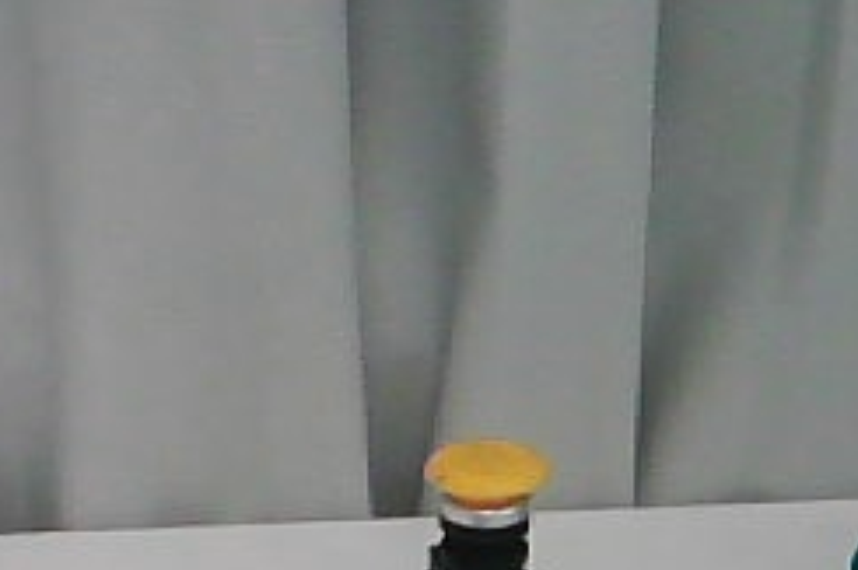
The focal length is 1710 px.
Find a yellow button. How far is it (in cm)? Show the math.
Position in the image: (478, 470)
Edge pixels: (425, 473), (548, 473)
Apparent size = 548 - 425 = 123 px
Physical size: about 3.8 cm
Distance from the camera = focal length * physical size / apparent size = 1710 * 3.8 / 123 = 52.8 cm
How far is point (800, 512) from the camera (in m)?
0.674
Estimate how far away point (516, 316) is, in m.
0.641
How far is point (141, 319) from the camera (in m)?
0.642
